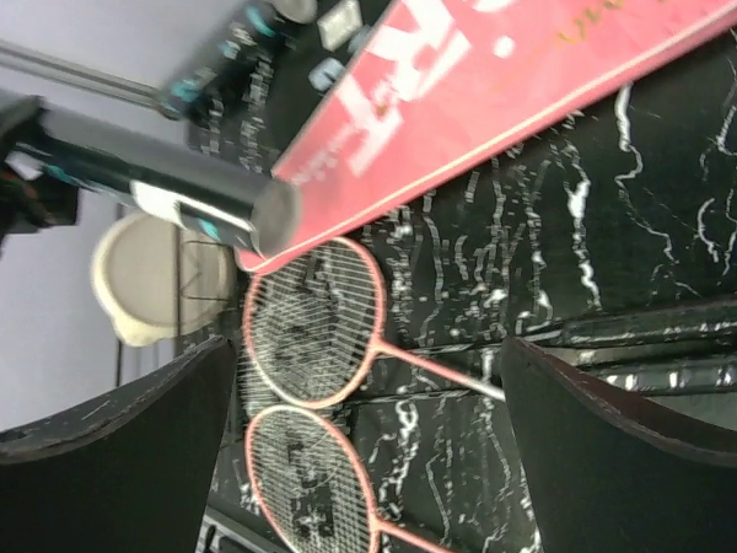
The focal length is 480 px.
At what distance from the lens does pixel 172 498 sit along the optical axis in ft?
0.338

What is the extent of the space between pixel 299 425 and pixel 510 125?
402mm

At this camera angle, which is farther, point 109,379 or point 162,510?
point 109,379

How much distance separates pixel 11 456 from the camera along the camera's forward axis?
0.200 ft

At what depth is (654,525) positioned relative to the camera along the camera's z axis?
6.9 centimetres

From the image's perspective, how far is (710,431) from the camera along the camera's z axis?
2.96 inches

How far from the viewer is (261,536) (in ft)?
2.151

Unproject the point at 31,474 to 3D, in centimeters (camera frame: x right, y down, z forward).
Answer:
(-4.3, 2.5, 6.1)

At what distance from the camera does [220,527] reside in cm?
73.0

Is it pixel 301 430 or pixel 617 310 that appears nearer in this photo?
pixel 617 310

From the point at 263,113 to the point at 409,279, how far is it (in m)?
0.379

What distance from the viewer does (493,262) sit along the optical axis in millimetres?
415

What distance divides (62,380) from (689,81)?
89.3 cm

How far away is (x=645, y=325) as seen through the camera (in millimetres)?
313

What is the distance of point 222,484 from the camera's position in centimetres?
73.2

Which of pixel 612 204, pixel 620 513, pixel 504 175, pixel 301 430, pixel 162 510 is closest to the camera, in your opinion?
pixel 620 513

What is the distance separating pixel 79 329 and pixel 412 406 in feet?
2.012

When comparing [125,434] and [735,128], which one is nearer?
[125,434]

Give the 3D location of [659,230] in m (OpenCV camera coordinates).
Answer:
(0.198, -0.031, 0.323)

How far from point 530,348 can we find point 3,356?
2.776 feet

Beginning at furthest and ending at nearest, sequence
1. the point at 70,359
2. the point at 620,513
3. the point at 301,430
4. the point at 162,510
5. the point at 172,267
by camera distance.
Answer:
1. the point at 70,359
2. the point at 172,267
3. the point at 301,430
4. the point at 162,510
5. the point at 620,513

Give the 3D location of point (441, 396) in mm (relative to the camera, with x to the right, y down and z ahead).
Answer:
(68, 112, 446)

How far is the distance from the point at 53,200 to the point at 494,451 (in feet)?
1.518
